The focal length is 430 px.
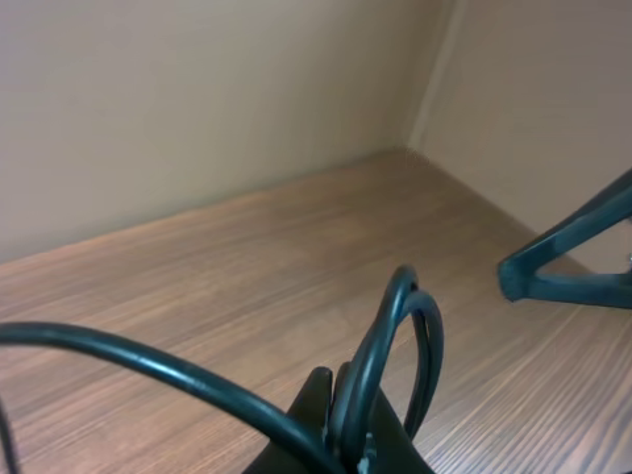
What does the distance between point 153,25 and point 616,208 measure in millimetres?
552

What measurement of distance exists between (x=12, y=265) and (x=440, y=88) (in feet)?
2.703

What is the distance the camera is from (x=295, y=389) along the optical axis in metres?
0.505

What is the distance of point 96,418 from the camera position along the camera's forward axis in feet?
1.475

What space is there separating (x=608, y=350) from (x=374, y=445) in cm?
73.0

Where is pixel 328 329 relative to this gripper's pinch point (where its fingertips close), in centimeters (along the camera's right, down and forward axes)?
(1.2, 9.1, 48.2)

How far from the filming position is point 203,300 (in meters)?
0.584

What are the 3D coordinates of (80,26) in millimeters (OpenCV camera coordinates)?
(-261, -235, 491)

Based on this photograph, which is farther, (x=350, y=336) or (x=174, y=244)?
(x=174, y=244)

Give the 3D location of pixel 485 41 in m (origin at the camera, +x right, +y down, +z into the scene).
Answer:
(0.327, -0.378, 0.799)

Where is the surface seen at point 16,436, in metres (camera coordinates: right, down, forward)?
(-0.288, 0.192, 0.428)

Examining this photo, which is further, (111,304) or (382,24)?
(382,24)

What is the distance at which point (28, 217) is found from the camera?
584 mm

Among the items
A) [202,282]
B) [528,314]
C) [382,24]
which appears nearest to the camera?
[202,282]

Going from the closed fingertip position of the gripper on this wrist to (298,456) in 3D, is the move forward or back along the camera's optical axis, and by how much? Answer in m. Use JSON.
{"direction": "back", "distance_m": 0.036}

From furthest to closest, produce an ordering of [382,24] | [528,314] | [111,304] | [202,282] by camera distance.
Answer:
[382,24], [528,314], [202,282], [111,304]

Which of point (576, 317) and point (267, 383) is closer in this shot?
point (267, 383)

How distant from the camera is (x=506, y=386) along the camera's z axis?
0.546 meters

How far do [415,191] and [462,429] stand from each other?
1.650 feet

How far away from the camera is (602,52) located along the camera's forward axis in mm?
654

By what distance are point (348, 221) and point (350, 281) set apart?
146 millimetres

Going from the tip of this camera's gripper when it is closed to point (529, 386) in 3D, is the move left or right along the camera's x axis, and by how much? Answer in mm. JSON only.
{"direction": "right", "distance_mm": 282}

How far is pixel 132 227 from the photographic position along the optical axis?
0.687 metres

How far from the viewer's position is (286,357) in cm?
53.6

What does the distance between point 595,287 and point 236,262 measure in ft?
1.748

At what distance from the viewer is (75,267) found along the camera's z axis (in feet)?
1.949

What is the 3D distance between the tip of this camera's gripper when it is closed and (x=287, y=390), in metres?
0.434
